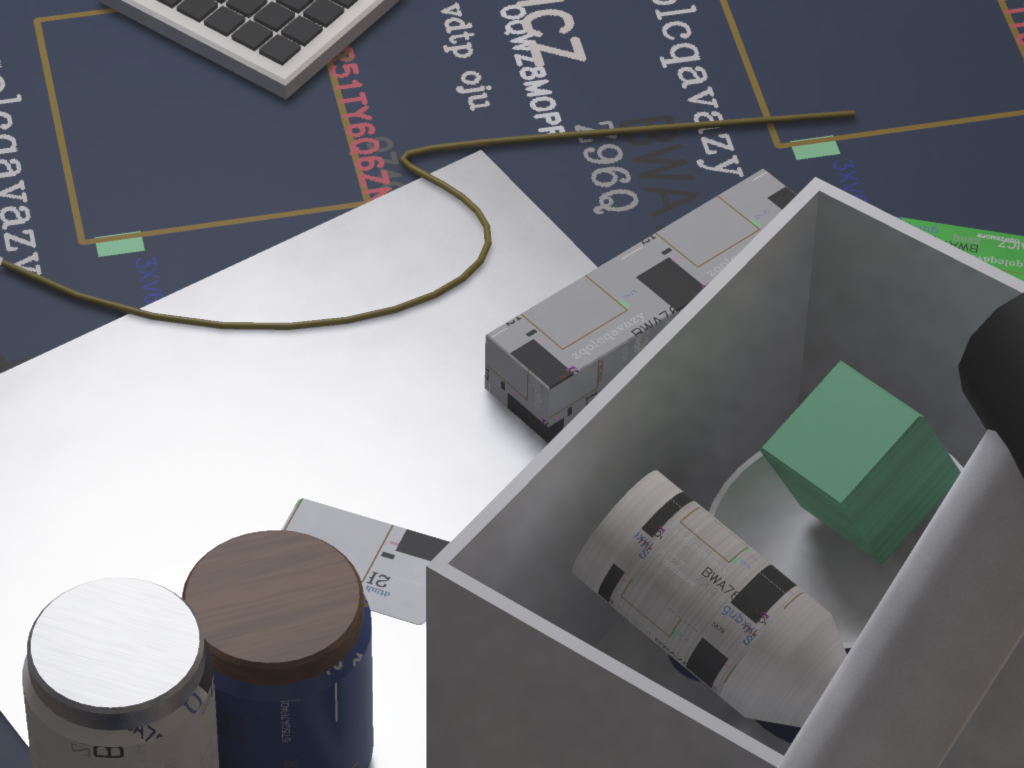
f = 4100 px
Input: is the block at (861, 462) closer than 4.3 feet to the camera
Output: no
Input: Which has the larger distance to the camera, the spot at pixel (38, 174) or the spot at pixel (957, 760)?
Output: spot at pixel (38, 174)
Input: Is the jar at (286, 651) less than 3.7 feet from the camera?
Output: no
